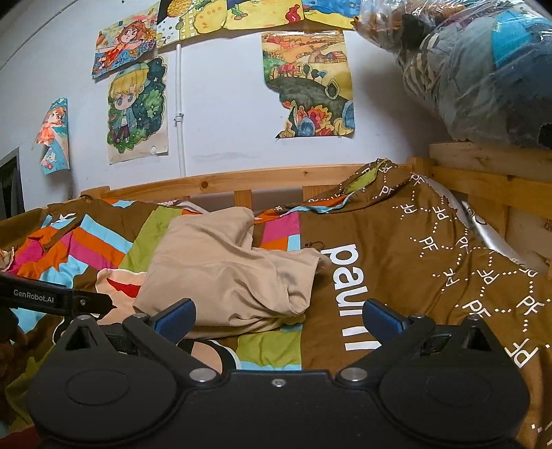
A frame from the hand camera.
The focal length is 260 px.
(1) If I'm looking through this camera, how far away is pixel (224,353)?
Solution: about 0.298 metres
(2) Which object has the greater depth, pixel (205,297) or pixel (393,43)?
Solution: pixel (393,43)
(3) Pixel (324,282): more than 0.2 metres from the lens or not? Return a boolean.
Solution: true
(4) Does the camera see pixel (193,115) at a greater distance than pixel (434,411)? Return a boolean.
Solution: true
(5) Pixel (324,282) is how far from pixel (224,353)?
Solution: about 0.210 metres
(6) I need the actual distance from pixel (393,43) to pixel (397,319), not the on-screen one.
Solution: about 0.664 metres
